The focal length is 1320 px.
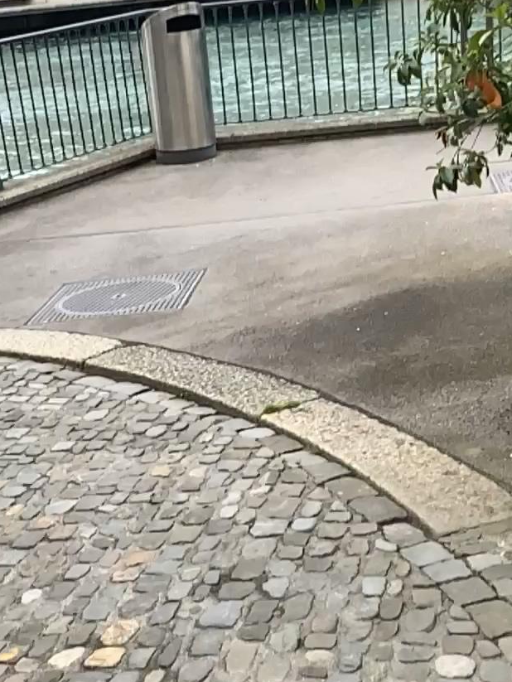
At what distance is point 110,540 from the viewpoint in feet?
12.5

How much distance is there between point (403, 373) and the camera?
4988 millimetres

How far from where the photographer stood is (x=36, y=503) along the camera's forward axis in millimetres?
4157

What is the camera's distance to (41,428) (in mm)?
4899

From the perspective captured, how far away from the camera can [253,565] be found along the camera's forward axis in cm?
354
